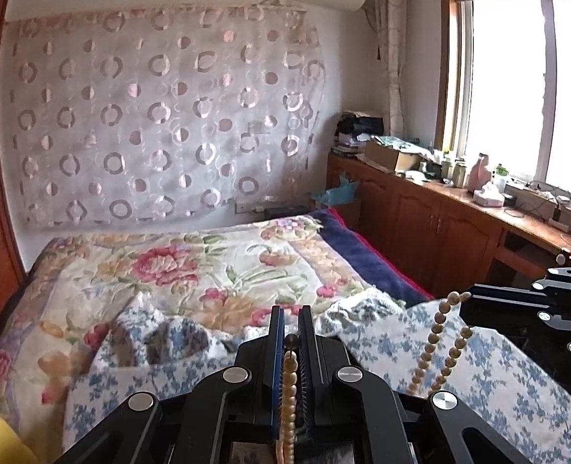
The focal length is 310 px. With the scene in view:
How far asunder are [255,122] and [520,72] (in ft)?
6.026

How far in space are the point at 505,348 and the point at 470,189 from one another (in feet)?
4.500

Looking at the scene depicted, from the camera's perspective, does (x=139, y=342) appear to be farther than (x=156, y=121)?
No

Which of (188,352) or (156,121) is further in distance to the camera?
(156,121)

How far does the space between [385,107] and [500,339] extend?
80.25 inches

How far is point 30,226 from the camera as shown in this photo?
160.2 cm

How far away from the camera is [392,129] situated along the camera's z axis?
81.44 inches

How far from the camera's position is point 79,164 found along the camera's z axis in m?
1.651

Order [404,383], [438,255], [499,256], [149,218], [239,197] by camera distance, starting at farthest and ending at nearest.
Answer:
[239,197] > [149,218] > [438,255] > [499,256] > [404,383]

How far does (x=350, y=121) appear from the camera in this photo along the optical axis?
2.176m

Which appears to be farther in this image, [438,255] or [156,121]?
[156,121]

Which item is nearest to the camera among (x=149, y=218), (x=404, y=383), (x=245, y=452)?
(x=245, y=452)

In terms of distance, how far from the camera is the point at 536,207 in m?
1.212

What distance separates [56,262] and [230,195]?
1.366 meters

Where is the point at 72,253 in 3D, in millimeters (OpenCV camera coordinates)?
(-918, 85, 1081)

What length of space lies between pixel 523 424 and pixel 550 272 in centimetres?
29.9

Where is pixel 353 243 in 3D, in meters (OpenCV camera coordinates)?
(0.316, 0.051, 1.393)

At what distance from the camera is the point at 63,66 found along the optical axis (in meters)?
1.348

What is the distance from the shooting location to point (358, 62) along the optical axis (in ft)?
7.069

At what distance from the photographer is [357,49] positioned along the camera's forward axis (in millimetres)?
2103

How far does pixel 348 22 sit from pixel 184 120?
1507 millimetres

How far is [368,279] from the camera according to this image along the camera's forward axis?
113.3cm

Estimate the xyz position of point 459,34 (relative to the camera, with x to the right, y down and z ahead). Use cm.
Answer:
(120.3, -138.8, 154.1)
